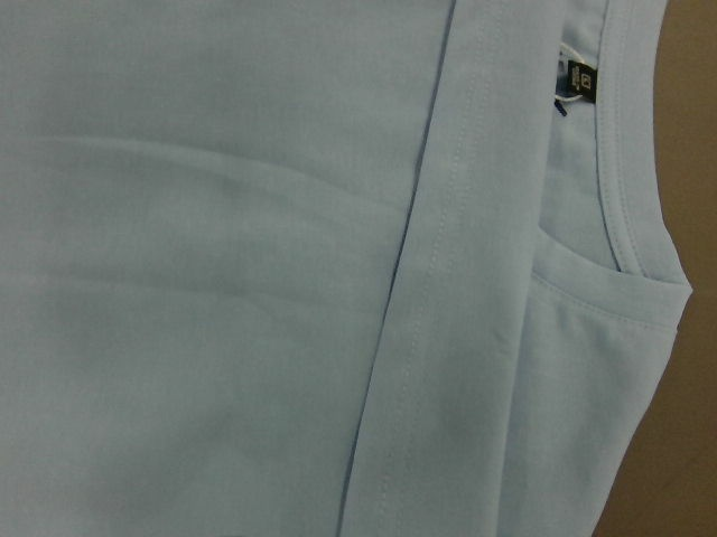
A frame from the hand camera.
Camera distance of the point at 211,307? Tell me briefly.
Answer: 0.188 metres, roughly.
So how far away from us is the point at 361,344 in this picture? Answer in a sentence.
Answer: The camera is 0.190 metres from the point at 361,344.
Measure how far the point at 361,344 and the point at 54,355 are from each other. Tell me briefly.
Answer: Around 0.108 metres, point to point.
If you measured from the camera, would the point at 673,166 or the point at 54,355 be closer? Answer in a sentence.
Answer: The point at 54,355 is the nearer one.
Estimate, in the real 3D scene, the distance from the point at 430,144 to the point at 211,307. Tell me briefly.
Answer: Straight line: 0.104 metres.
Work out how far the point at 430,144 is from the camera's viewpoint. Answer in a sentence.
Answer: It's about 0.204 metres away.
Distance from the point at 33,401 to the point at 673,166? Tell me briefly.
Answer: Close to 0.260 metres.
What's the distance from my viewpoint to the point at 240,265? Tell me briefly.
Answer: Maybe 0.191 metres.
